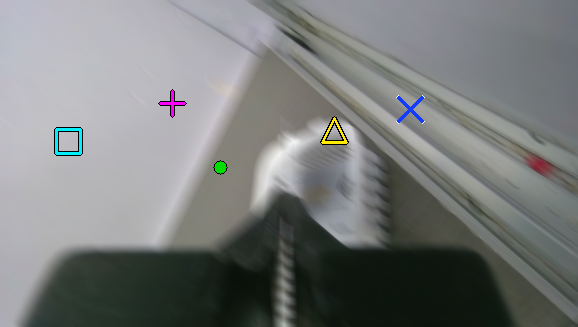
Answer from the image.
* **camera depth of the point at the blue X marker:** 254 mm
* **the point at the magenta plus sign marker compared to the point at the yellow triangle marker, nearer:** the point at the yellow triangle marker
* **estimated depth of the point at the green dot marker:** 423 mm
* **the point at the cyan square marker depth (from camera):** 411 mm
